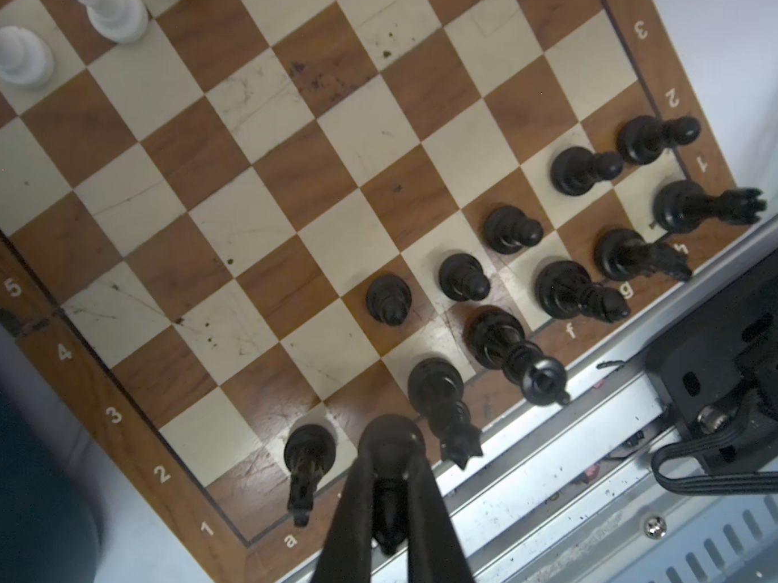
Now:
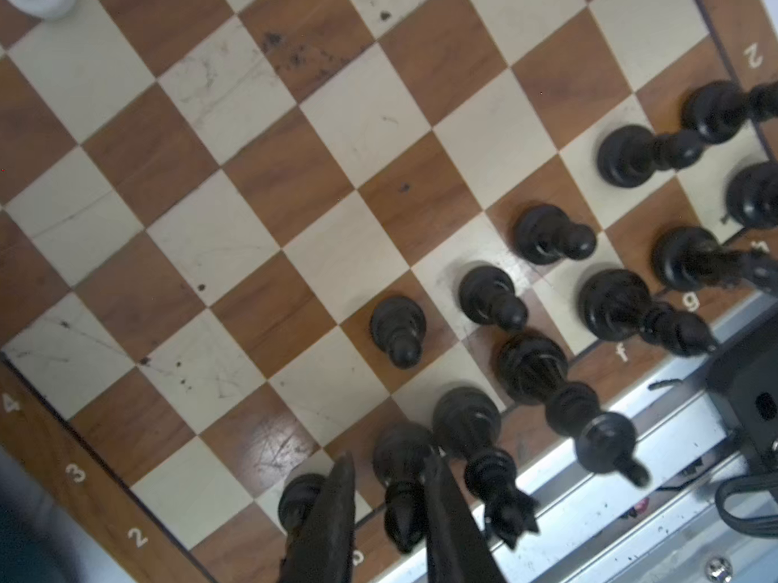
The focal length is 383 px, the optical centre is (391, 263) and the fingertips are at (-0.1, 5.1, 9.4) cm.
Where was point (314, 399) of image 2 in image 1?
[317, 358]
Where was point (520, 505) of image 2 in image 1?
[469, 434]
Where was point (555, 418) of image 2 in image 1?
[509, 369]
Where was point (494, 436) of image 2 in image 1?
[457, 395]
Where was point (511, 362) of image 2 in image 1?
[479, 332]
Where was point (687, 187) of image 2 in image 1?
[622, 198]
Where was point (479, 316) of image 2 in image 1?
[455, 293]
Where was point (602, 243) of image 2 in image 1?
[552, 239]
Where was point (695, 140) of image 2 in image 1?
[619, 159]
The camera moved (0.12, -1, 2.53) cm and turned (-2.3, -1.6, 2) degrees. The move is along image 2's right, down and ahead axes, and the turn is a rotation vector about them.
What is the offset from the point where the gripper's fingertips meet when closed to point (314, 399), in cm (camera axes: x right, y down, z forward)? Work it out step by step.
Same point in image 1: (317, 358)
Lens distortion: small
Without the rotation = (317, 358) rotated by (2.3, 1.6, -2) degrees = (332, 344)
Shift in y = 344 − 399 = -55 px
Pixels from centre = 344 − 263 = 81 px
Depth = (focal length × move down − pixels from centre × move ahead) ÷ shift = (383 × (-1) − 81 × 2.53) ÷ (-55) = (-383 − 204.93) ÷ (-55) = -587.93 ÷ (-55) = 10.7 cm
Right of the camera ≈ -2.1 cm
Down from the camera ≈ 3.6 cm
Offset = (right, down, depth) − fingertips = (-2.1, 3.6, 10.7) − (-0.1, 5.1, 9.4) = (-2.0, -1.5, 1.3) cm
Between the fingers? no
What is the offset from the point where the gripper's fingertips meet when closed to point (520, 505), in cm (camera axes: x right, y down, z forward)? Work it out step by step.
Same point in image 1: (469, 434)
Lens distortion: small
Without the rotation = (469, 434) rotated by (2.3, 1.6, -2) degrees = (484, 414)
Shift in y = 414 − 505 = -91 px
Pixels from centre = 414 − 263 = 151 px
Depth = (focal length × move down − pixels from centre × move ahead) ÷ shift = (383 × (-1) − 151 × 2.53) ÷ (-91) = (-383 − 382.03) ÷ (-91) = -765.03 ÷ (-91) = 8.4 cm
Right of the camera ≈ 2.8 cm
Down from the camera ≈ 5.0 cm
Offset = (right, down, depth) − fingertips = (2.8, 5.0, 8.4) − (-0.1, 5.1, 9.4) = (2.9, -0.1, -1.0) cm
Between the fingers? maybe
